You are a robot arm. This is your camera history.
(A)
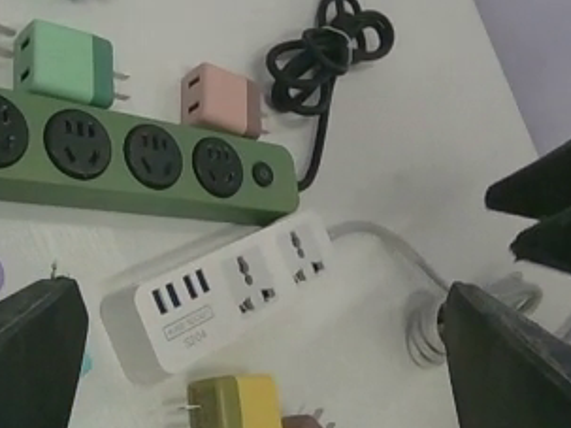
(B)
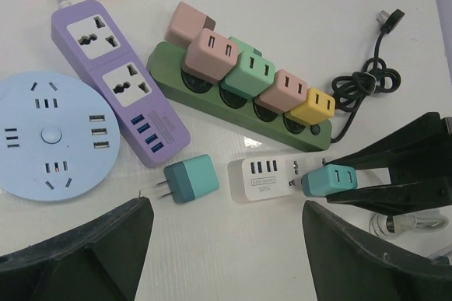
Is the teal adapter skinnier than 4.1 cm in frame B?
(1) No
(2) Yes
2
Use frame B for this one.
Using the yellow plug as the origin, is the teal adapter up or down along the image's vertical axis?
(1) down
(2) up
1
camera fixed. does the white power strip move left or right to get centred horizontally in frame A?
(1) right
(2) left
1
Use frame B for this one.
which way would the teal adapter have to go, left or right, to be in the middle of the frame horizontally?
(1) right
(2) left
2
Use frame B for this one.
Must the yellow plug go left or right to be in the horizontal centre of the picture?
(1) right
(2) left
2
